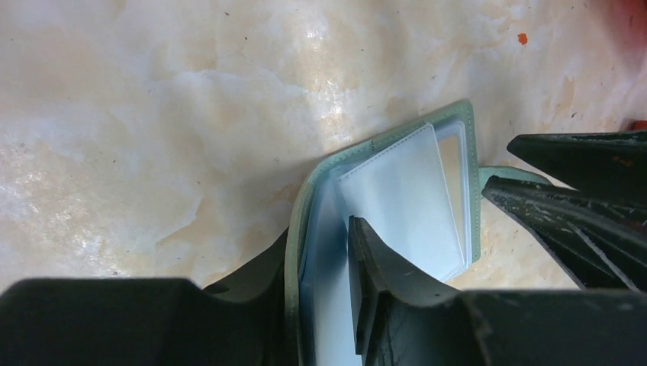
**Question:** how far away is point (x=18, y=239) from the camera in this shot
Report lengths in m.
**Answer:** 0.112

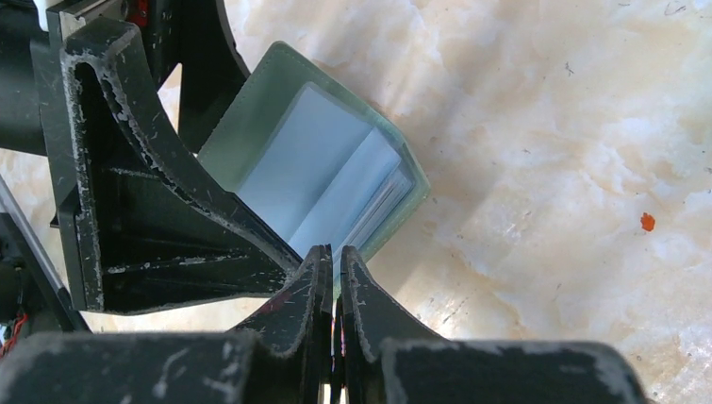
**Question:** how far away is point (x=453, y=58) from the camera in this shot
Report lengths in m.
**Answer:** 0.210

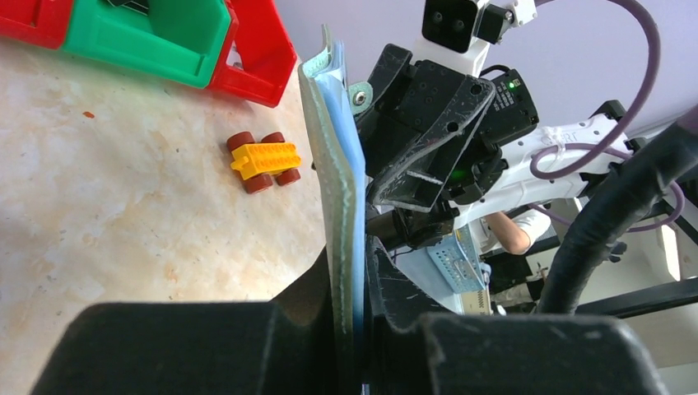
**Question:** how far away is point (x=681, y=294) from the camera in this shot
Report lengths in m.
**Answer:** 3.314

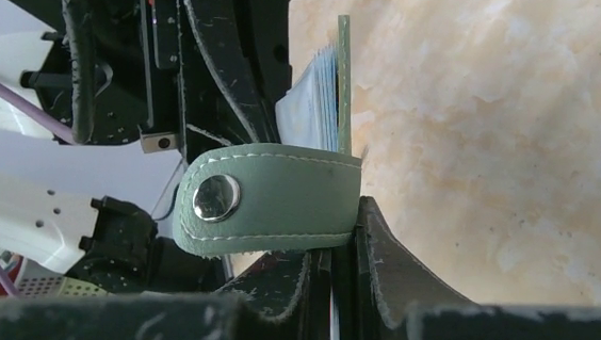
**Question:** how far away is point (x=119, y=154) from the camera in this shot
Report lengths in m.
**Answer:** 0.810

